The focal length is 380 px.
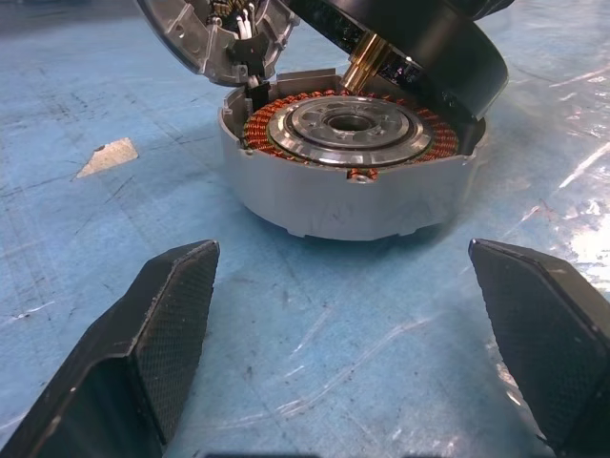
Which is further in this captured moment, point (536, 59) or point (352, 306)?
point (536, 59)

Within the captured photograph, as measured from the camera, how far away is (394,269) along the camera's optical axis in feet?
0.392

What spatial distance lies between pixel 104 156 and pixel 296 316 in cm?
12.9

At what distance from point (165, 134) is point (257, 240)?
98 millimetres

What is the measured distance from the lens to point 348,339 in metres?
0.100

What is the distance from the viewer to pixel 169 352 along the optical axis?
0.237 feet

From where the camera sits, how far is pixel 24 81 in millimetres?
252

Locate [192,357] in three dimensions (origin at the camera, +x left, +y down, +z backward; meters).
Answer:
(0.026, 0.029, -0.086)

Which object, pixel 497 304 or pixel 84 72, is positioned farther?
pixel 84 72

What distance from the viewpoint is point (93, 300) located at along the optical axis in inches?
4.36

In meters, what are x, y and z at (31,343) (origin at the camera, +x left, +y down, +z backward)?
(0.073, 0.030, -0.099)

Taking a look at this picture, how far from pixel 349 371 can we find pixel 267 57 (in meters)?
0.128

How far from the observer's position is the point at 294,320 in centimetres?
10.5

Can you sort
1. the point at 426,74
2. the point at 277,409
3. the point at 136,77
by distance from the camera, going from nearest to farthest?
the point at 277,409
the point at 426,74
the point at 136,77

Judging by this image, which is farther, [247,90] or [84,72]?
[84,72]

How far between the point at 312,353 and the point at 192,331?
0.102 ft

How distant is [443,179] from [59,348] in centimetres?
11.4

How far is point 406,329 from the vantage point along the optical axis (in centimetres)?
10.3

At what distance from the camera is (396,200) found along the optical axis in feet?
0.343

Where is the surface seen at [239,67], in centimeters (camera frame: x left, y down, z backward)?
(2.5, -6.3, -14.4)

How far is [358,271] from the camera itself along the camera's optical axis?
11.9 centimetres

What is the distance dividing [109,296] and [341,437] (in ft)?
0.254

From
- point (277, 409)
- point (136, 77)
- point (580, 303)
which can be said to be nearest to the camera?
point (580, 303)
